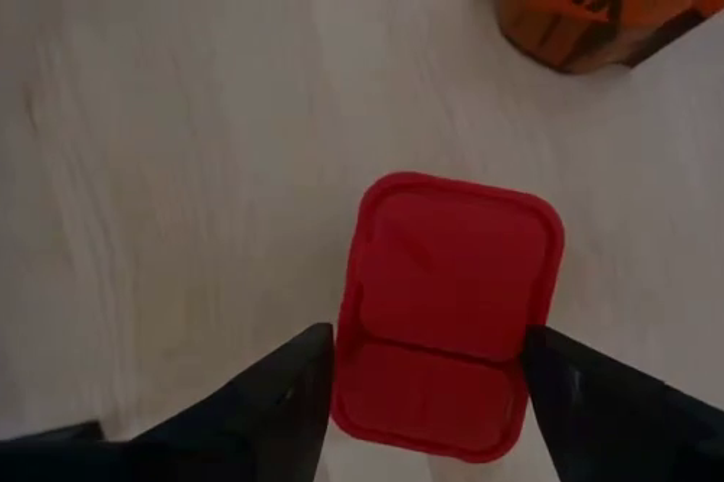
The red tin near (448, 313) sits 0.9 cm from the gripper's fingertips.
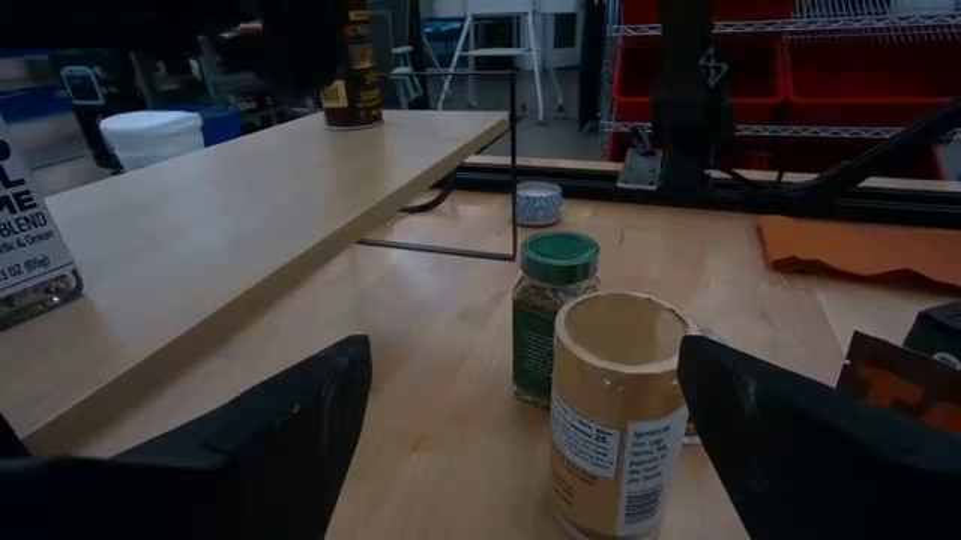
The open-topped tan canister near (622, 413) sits 9.5 cm from the gripper's fingertips.
